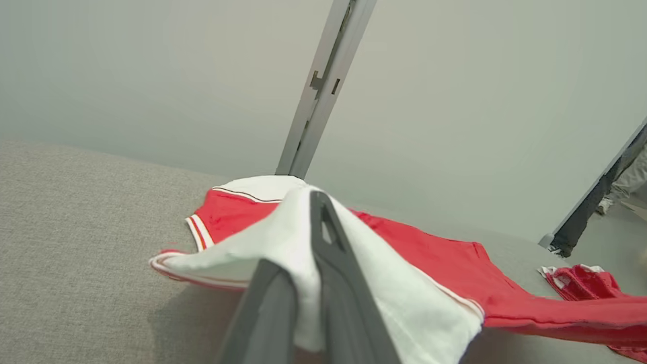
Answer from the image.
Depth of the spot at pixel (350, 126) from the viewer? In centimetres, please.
78 cm
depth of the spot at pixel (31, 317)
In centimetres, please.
20 cm
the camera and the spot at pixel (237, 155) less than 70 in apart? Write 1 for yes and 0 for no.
1
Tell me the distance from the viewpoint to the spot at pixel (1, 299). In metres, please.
0.20 m
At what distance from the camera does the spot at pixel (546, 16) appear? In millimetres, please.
762 mm
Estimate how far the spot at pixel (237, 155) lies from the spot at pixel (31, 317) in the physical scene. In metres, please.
0.55 m
